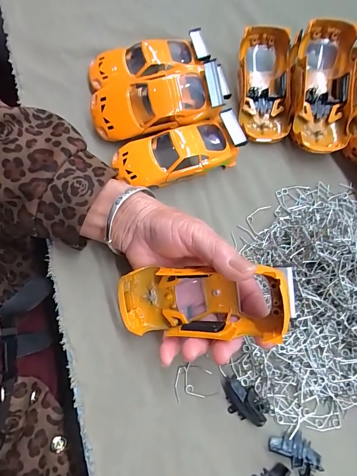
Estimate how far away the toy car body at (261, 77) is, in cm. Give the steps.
Endpoints: (265, 25), (264, 142)
Real span ~ 13.1 cm
Span in the image = sqrt((265 - 264)**2 + (142 - 25)**2) = 117 px
Focal length ~ 310 px
Depth = focal length * real span / span in the image = 310 * 13.1 / 117 = 34.7 cm
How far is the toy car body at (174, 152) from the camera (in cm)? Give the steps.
Endpoints: (117, 173), (232, 141)
Real span ~ 12.3 cm
Span in the image = sqrt((232 - 117)**2 + (173 - 141)**2) = 119 px
Depth = focal length * real span / span in the image = 310 * 12.3 / 119 = 32.0 cm
